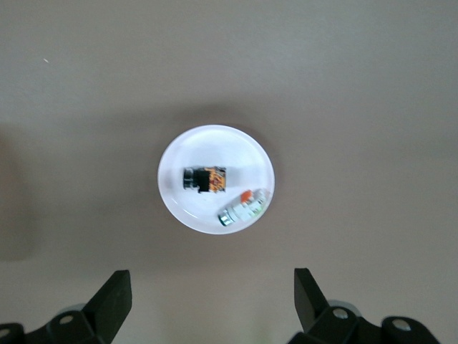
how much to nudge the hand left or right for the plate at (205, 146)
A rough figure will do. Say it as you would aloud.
left by twenty-six millimetres
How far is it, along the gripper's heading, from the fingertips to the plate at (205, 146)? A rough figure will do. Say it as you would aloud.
two hundred eighty-four millimetres
